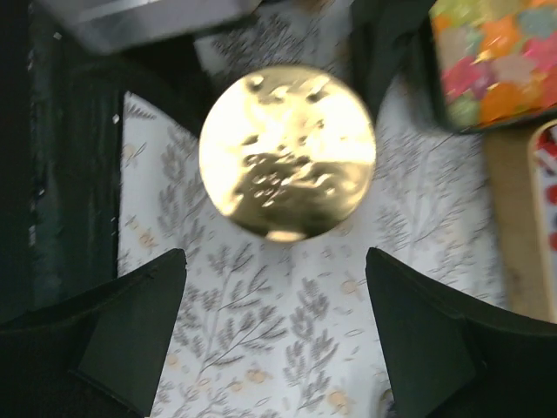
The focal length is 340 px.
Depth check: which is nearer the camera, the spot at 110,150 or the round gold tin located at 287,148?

The round gold tin located at 287,148.

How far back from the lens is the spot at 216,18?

Approximately 2.6 inches.

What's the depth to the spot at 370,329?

Approximately 9.4 inches.

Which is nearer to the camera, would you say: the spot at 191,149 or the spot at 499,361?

The spot at 499,361.

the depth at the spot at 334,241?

Approximately 9.1 inches.

